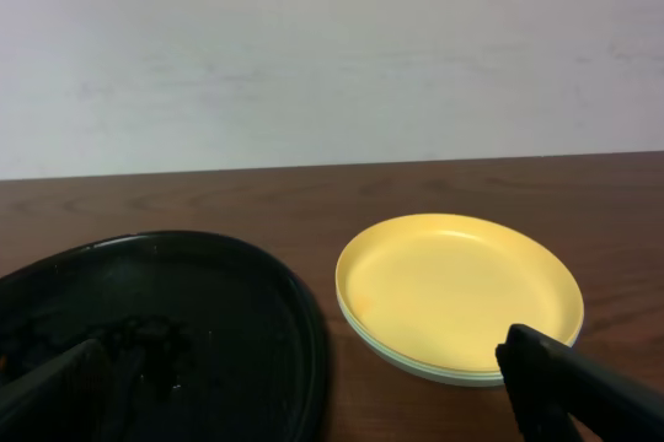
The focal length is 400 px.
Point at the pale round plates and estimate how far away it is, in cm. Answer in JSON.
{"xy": [459, 289], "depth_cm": 34.3}
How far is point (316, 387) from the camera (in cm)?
26.7
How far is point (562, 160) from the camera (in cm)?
55.2
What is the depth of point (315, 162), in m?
0.612
